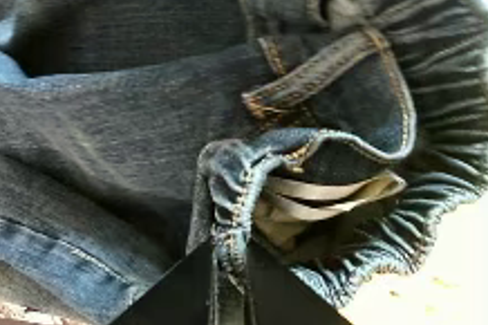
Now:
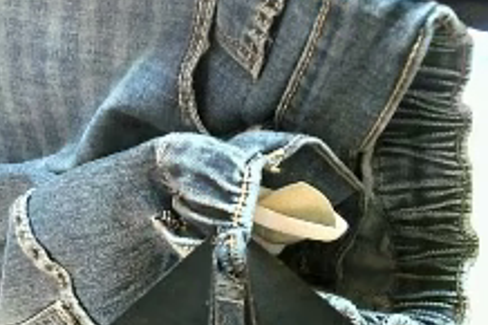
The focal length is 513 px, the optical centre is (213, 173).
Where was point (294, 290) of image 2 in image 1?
on the gripper
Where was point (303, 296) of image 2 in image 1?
on the gripper
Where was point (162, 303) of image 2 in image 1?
on the gripper
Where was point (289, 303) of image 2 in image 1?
on the gripper
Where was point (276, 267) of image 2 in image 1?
on the gripper
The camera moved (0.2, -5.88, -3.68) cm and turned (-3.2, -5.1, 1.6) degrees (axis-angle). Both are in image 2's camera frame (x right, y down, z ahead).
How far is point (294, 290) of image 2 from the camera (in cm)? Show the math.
Match in image 1: it moves with the camera, so can't triangulate
Depth ≈ 15.1 cm
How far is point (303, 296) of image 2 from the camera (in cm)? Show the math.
Match in image 1: it moves with the camera, so can't triangulate
Depth ≈ 14.6 cm
